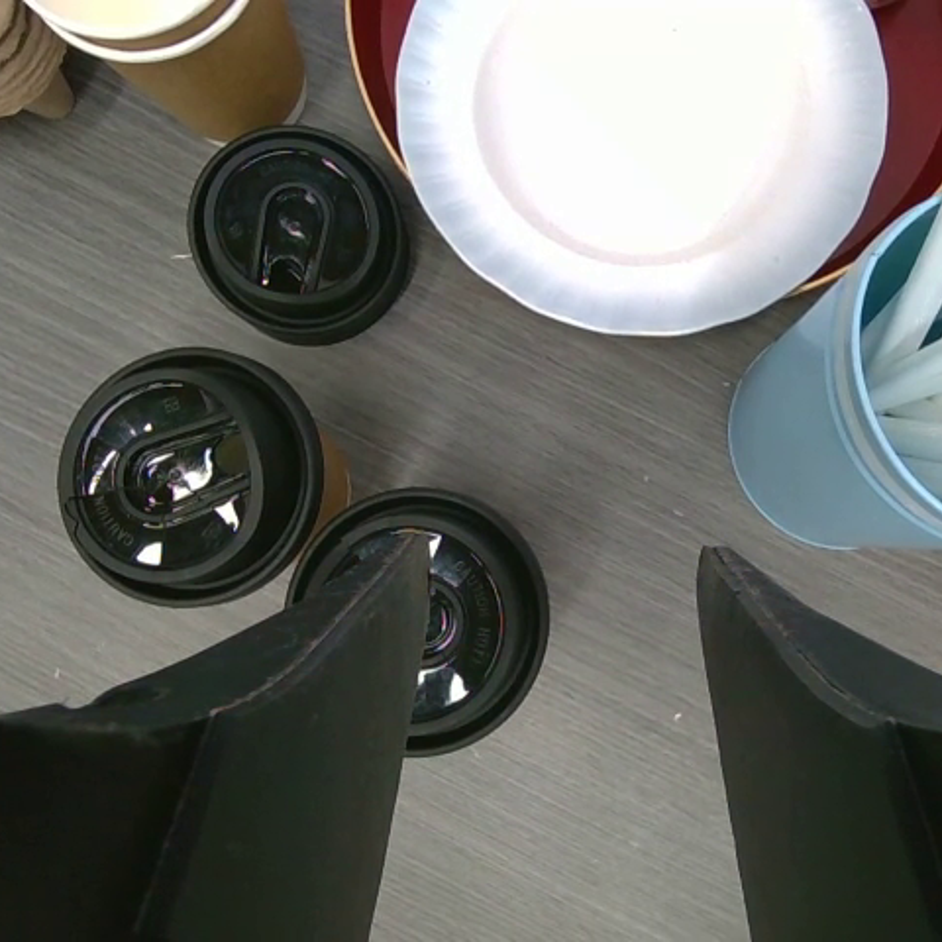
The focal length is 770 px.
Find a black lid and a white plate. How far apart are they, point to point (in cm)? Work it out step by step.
Black lid: at (299, 240), depth ≈ 32.0 cm
White plate: at (642, 165), depth ≈ 34.9 cm
Difference in the image plane ≈ 15.2 cm
Depth difference = 34.9 - 32.0 = 2.9 cm
Distance = √(difference in the image plane² + depth difference²) = √(15.2² + 2.9²) = 15.5 cm
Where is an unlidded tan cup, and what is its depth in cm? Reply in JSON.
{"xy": [224, 73], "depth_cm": 29.9}
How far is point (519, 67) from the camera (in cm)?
34.3
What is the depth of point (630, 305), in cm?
31.9
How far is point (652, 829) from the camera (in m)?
0.341
